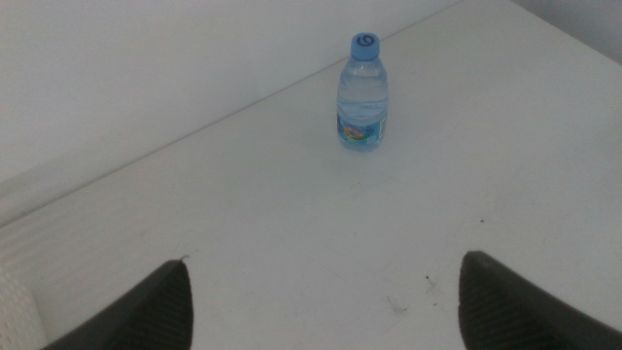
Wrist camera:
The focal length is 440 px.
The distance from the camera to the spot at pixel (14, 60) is 18.0 inches.
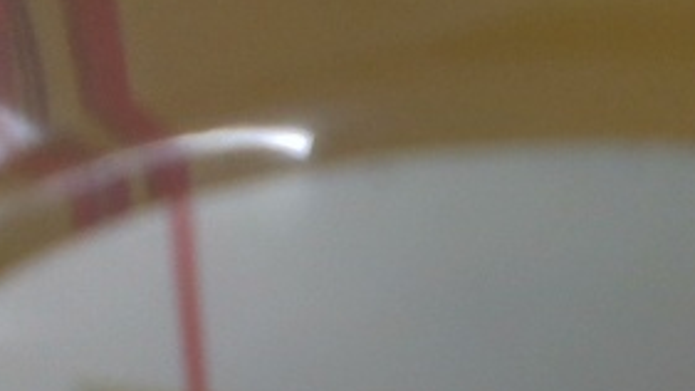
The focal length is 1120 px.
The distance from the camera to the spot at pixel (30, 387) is 4.7 inches.
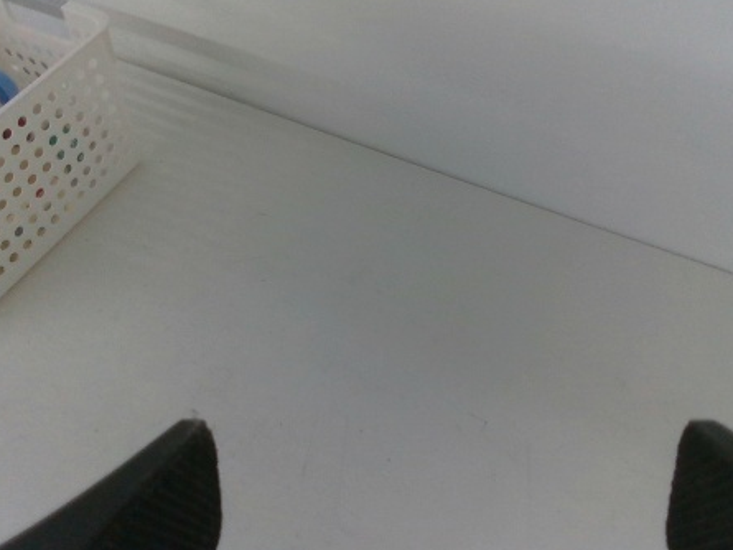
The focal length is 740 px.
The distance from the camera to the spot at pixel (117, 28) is 31.9 inches.
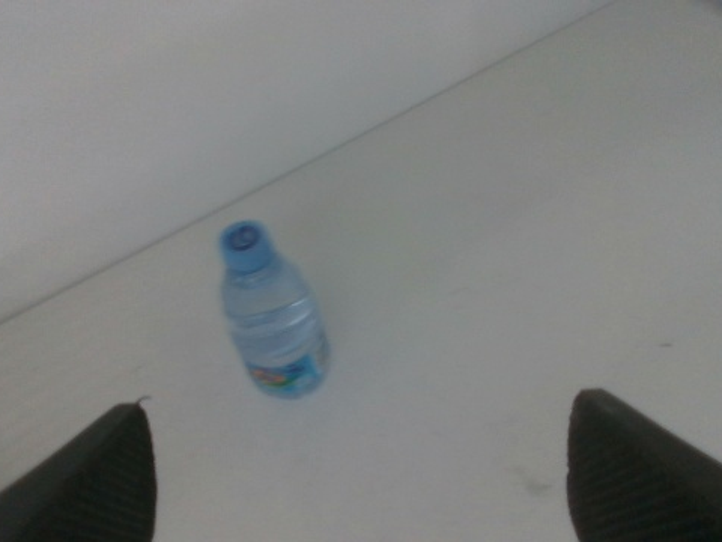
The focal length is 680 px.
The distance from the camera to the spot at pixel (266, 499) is 18.7 inches.
